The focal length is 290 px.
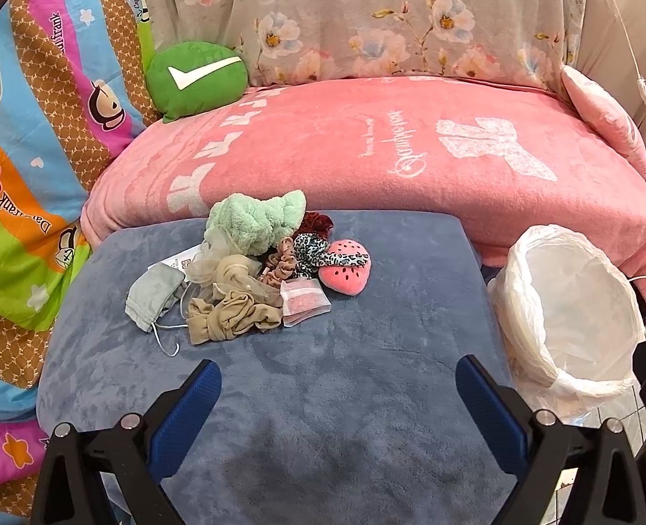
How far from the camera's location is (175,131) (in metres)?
0.68

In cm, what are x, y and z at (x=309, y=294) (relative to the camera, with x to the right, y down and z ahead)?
(-1.4, 3.4, 30.8)

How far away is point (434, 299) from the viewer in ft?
1.03

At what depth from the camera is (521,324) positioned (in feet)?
0.79

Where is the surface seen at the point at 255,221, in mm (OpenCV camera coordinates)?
(-76, -46, 313)

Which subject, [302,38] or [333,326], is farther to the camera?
[302,38]

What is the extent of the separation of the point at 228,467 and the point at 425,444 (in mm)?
186

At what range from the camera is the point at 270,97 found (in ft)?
2.52

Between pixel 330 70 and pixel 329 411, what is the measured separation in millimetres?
1028

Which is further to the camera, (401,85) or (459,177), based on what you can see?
(401,85)

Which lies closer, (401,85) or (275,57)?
(401,85)

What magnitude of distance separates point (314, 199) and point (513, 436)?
424mm

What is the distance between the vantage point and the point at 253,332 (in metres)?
0.31

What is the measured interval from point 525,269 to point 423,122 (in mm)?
403

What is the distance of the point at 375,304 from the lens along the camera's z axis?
1.052 ft

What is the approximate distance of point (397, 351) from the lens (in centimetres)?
27.8

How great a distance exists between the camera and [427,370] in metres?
0.26
